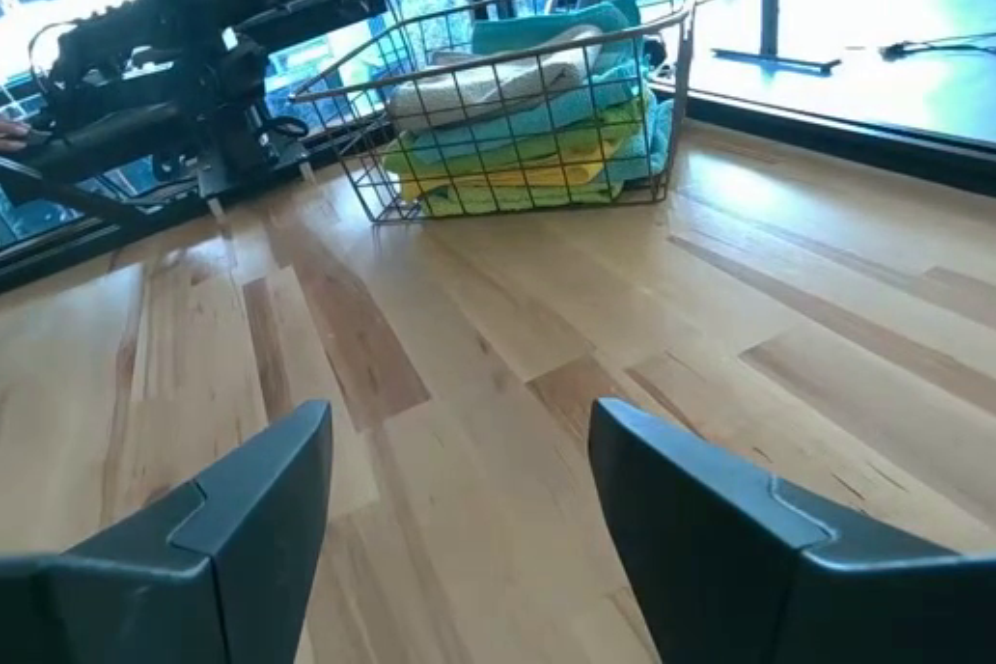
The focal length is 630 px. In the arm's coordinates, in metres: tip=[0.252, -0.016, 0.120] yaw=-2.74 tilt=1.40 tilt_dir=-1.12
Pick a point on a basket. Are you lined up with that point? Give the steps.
Basket: pixel (659, 134)
Going straight down, the gripper lands: below the picture
Error right in the picture ≈ 0.151 m
Error up in the picture ≈ 0.382 m
Picture right, in the arm's axes = (cos(yaw), sin(yaw)) = (cos(-2.74), sin(-2.74)) = (-0.920, -0.391)
Picture up, in the arm's axes = (-sin(yaw), cos(yaw)) = (0.391, -0.920)
Move = error right × picture right + error up × picture up = 0.151 × (-0.920, -0.391) + 0.382 × (0.391, -0.920) = (0.010, -0.410) m
New position = tip + move = (0.252, -0.016) + (0.010, -0.410) = (0.262, -0.426) m
Length of the move = √(0.010² + (-0.410)²) = 0.410 m
Lined up (within 0.02 m)? 0.410 ≥ 0.02, so no
